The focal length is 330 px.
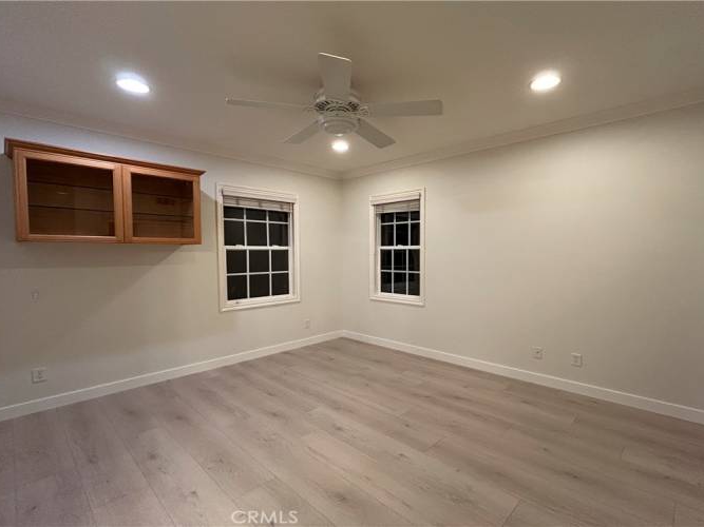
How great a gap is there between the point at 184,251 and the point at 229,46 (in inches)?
96.9

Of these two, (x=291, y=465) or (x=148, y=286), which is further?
(x=148, y=286)

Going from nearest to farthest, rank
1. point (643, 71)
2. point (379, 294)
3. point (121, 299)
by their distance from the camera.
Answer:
1. point (643, 71)
2. point (121, 299)
3. point (379, 294)

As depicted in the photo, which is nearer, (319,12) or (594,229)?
(319,12)

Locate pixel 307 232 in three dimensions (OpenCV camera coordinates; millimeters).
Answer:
(-633, -464, 5047)

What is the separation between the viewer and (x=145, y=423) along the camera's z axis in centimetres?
286

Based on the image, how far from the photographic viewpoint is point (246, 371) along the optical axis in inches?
157

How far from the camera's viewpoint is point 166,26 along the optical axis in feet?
6.40

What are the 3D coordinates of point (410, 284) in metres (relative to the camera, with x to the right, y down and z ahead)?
(0.84, 0.29, 4.68)

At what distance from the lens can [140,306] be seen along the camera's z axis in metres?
3.66

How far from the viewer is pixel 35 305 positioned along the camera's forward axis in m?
3.16

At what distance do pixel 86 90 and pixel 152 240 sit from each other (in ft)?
4.33

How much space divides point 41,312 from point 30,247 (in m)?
0.58

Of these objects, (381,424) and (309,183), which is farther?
(309,183)

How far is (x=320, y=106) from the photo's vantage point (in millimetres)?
2358

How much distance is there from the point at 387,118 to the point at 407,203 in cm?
162

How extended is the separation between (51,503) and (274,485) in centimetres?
122

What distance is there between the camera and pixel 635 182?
271cm

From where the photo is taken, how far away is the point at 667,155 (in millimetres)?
2561

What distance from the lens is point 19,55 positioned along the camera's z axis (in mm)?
2275

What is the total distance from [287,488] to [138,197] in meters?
3.06

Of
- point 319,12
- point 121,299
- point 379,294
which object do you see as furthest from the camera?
point 379,294

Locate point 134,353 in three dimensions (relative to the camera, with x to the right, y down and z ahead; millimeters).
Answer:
(-2222, 933, 3639)
